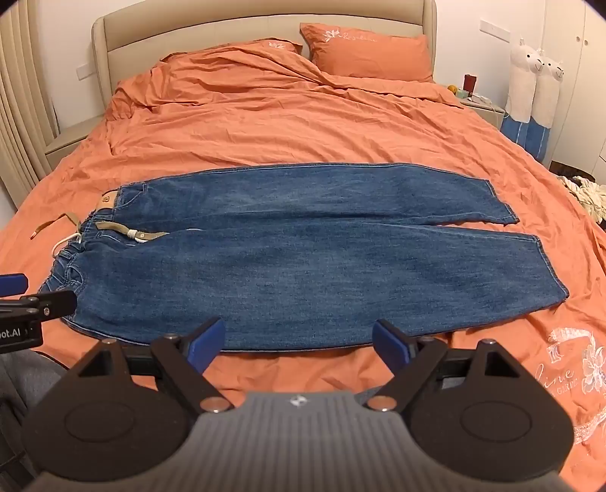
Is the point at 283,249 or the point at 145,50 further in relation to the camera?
the point at 145,50

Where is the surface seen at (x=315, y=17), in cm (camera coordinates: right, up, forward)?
(5.2, 121.6, 105.2)

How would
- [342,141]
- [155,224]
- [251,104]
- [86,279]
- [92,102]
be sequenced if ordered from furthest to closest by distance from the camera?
[92,102], [251,104], [342,141], [155,224], [86,279]

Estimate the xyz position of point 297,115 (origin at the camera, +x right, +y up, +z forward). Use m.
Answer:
(-0.023, 0.432, 0.790)

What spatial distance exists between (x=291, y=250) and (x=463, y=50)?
185.3 cm

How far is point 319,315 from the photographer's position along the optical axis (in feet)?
1.180

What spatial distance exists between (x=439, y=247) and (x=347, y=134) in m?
0.427

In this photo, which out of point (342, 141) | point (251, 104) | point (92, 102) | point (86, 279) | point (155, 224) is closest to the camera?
point (86, 279)

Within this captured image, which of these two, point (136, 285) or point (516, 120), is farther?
point (516, 120)

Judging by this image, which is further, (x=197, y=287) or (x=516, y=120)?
(x=516, y=120)

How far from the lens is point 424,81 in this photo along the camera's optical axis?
3.618ft

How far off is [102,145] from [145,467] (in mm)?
1050

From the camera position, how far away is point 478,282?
0.380 m

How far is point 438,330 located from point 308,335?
0.560 ft

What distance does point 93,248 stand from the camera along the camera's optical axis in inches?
15.21

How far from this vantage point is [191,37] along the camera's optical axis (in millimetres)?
1004

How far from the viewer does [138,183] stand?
0.562m

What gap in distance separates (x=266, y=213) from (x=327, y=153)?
25.4cm

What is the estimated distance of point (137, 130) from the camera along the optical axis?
2.557 ft

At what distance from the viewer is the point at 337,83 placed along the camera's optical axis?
3.211 ft

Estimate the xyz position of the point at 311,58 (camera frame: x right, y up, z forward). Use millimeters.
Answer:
(33, 986, 1161)

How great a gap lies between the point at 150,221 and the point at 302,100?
674 mm

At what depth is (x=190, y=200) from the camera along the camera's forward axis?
1.737 ft
